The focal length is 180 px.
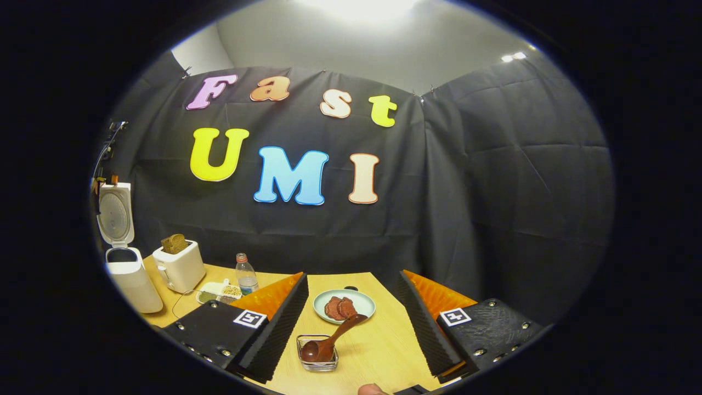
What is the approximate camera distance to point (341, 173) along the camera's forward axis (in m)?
0.891

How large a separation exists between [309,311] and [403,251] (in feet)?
2.061

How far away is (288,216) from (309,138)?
456mm

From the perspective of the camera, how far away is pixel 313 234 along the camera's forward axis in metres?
0.838

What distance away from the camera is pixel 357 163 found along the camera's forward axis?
916 millimetres

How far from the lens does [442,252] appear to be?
0.730m

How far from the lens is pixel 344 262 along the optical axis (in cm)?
88.3

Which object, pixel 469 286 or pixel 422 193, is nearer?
pixel 469 286

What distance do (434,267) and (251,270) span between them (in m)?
0.763

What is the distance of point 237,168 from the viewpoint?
709 mm

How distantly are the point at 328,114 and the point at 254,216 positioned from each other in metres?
0.719

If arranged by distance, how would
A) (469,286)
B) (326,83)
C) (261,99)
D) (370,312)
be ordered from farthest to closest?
(326,83), (261,99), (469,286), (370,312)

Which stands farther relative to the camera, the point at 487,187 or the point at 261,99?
the point at 261,99

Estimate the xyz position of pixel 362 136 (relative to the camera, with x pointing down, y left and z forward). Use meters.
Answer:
(-0.409, -0.058, 0.935)

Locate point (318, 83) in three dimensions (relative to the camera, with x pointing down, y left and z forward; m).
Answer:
(-0.825, 0.208, 0.842)

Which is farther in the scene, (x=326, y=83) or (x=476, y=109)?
(x=326, y=83)

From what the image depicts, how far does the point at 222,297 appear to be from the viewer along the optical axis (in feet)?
1.227

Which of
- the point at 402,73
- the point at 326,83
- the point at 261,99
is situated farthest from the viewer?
the point at 402,73

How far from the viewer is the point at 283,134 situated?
78.9cm

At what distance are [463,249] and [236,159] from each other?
1202mm

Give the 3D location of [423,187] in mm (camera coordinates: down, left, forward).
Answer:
(-86, -398, 936)

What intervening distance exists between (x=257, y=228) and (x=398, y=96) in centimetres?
130.9

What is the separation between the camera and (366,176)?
93.1 cm
